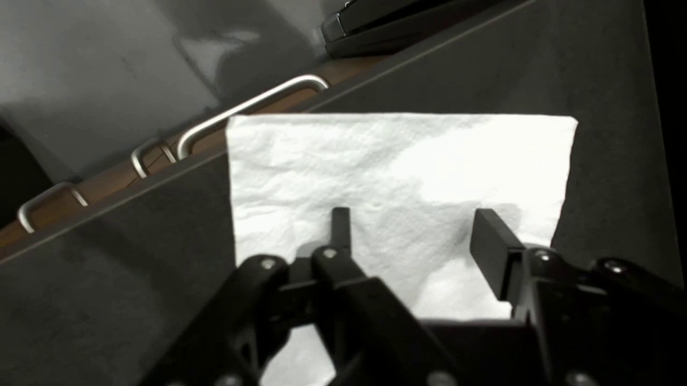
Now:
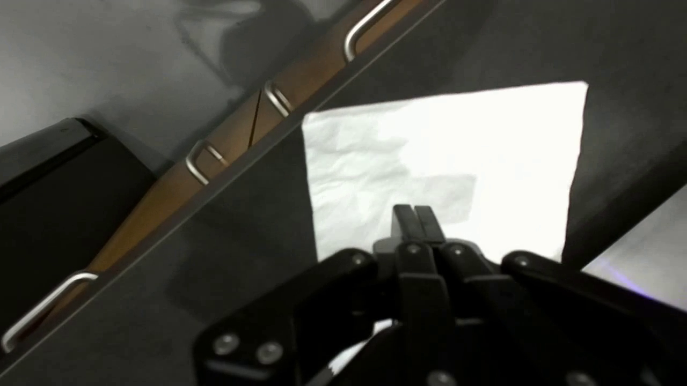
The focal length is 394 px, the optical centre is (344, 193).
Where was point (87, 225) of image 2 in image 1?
out of view
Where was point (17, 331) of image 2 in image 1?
out of view
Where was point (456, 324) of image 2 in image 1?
on the gripper
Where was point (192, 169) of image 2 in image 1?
[23, 220]
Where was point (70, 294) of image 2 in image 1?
out of view
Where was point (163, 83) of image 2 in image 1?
[91, 96]
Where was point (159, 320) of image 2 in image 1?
out of view
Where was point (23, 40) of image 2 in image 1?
out of view
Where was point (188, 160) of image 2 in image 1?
[23, 207]
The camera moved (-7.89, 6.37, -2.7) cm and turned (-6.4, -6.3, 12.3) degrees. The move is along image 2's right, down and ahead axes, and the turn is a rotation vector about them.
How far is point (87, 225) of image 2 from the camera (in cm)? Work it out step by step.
In image 1: out of view, so can't triangulate
Estimated depth ≈ 69.3 cm
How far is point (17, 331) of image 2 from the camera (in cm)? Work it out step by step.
In image 1: out of view, so can't triangulate
Estimated depth ≈ 30.7 cm
